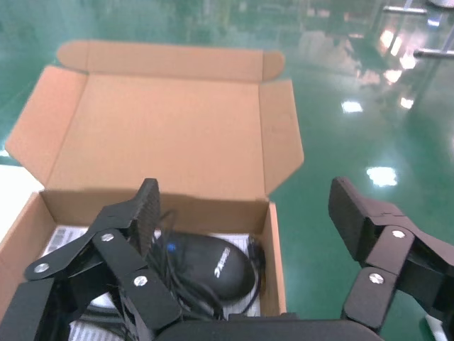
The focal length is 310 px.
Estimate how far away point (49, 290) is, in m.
0.082
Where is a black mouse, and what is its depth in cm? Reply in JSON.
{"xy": [208, 259], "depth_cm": 28.0}
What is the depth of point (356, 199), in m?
0.129
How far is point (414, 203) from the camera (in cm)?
37.4
